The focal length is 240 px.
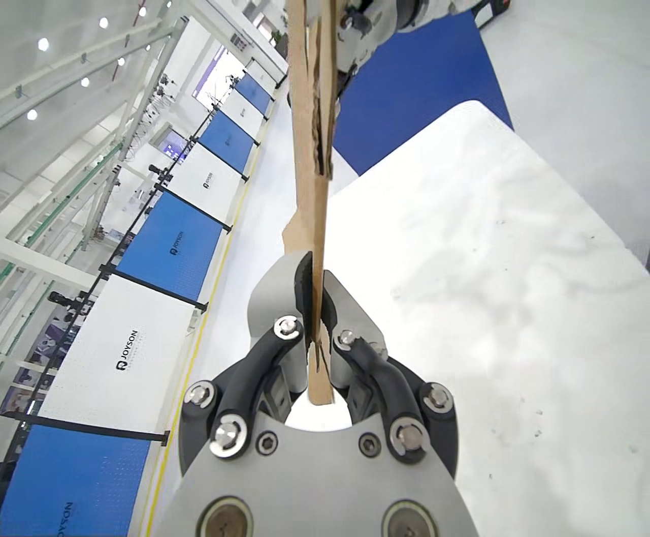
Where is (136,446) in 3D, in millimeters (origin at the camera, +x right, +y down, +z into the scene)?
(-1574, 1500, 1999)

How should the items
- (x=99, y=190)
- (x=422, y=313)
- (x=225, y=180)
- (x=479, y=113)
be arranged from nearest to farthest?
(x=422, y=313) → (x=479, y=113) → (x=225, y=180) → (x=99, y=190)

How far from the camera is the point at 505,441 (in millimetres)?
244

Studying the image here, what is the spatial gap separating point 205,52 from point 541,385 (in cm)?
921.1

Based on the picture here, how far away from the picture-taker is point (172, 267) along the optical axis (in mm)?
2945

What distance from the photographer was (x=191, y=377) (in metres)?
2.41

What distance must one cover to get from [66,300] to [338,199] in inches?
199.37

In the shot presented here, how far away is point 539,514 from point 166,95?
9495 mm

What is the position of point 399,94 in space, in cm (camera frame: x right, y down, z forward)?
(30.8, -66.5, 86.7)

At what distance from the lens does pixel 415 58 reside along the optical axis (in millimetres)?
781

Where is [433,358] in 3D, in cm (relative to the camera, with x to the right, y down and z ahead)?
(16.5, 11.7, 33.8)

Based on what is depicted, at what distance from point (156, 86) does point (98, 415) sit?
27.310 feet

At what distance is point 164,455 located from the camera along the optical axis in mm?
2072

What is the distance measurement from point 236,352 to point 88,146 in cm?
832.9

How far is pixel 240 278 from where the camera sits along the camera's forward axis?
2.67m

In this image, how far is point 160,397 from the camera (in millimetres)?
2291

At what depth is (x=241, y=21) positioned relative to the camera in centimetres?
585.1

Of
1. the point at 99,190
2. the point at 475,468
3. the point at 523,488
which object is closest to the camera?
the point at 523,488

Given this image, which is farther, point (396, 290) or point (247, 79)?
point (247, 79)

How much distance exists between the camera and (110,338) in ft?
7.27

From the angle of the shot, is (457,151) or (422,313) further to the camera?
(457,151)

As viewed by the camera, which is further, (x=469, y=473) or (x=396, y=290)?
(x=396, y=290)

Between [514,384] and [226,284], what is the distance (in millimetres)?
2949
